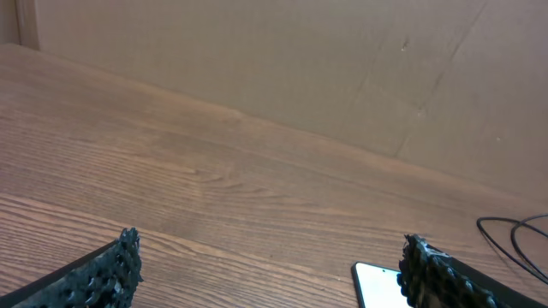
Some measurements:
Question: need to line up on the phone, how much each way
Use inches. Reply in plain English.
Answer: Approximately 4.5 inches right and 7.5 inches down.

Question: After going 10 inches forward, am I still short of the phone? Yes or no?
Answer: no

